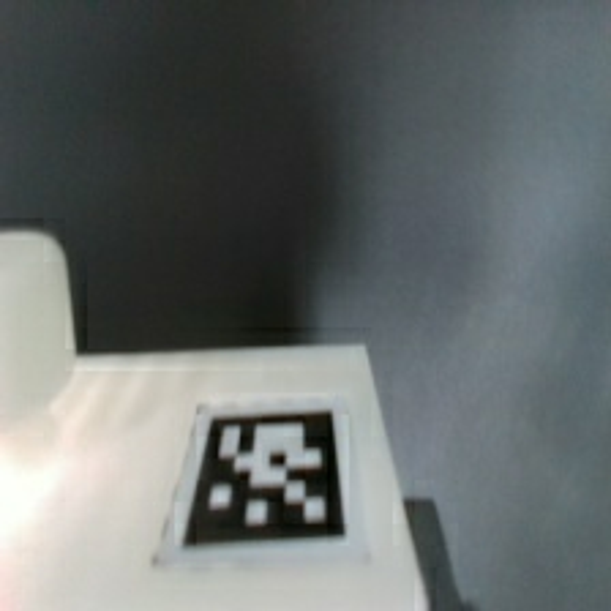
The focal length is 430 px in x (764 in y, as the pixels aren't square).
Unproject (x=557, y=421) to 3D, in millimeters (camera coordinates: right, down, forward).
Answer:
(67, 18, 116)

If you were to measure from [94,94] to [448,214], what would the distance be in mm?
84

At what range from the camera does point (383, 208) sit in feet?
0.343

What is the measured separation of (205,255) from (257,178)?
16 mm

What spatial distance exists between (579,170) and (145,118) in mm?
104

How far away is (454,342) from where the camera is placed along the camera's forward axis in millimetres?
111

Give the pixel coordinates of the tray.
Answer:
[265, 478]

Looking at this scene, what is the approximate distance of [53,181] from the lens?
99 millimetres

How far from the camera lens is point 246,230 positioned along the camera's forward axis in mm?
103

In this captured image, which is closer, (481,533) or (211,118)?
(211,118)

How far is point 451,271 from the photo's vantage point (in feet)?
0.355

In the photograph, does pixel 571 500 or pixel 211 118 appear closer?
pixel 211 118

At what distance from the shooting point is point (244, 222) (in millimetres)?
103

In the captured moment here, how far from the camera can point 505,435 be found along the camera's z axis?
0.116 metres

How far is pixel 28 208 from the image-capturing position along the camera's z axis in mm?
99

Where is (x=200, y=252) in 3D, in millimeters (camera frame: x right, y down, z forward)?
(-26, -7, 104)
